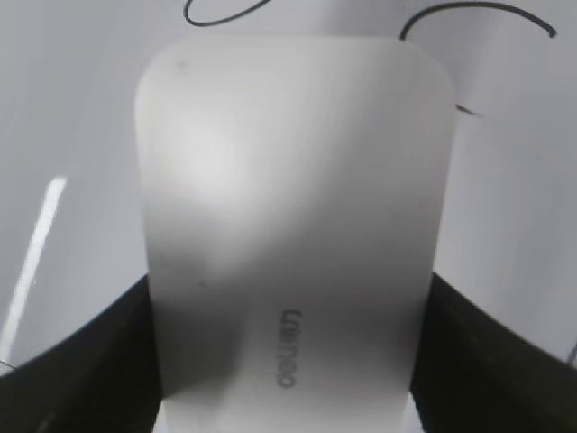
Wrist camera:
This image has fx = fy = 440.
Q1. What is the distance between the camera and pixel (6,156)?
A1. Close to 303 mm.

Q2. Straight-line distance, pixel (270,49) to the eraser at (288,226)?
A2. Roughly 35 mm in a straight line.

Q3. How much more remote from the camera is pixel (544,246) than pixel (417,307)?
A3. Estimated 160 mm.

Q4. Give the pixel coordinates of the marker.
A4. I'd need a view that shows the marker, and this one doesn't.

